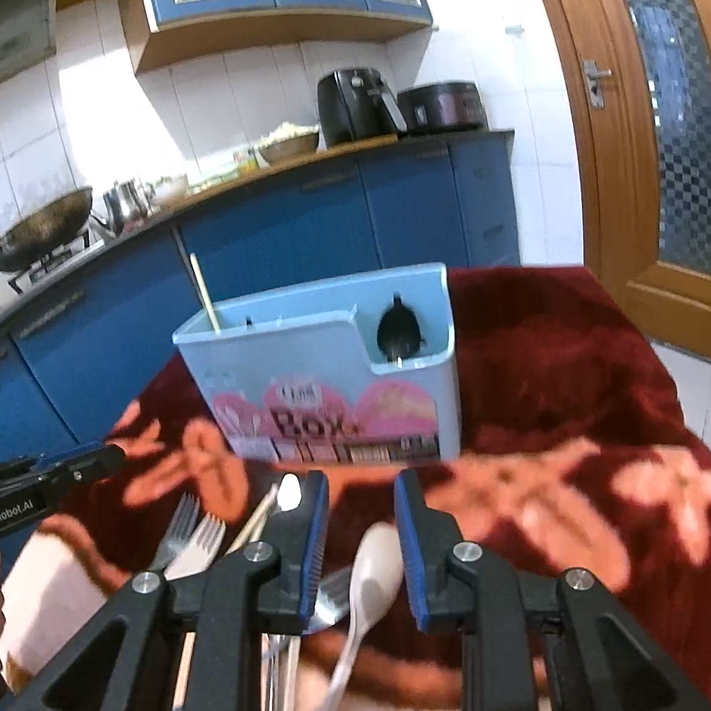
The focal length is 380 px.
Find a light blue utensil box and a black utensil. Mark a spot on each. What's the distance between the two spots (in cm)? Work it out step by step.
Light blue utensil box: at (327, 384), depth ~ 22.4 cm
Black utensil: at (401, 329), depth ~ 25.0 cm
Gap across the image ~ 6.0 cm
Depth gap = 25.0 - 22.4 = 2.6 cm
Distance = sqrt(gap across the image**2 + depth gap**2) = sqrt(6.0**2 + 2.6**2) = 6.5 cm
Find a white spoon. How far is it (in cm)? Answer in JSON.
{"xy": [373, 568], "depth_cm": 17.0}
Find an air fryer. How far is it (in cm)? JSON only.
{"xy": [355, 105], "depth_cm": 91.9}
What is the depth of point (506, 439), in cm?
25.8
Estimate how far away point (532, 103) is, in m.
0.96
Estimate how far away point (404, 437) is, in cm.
23.9
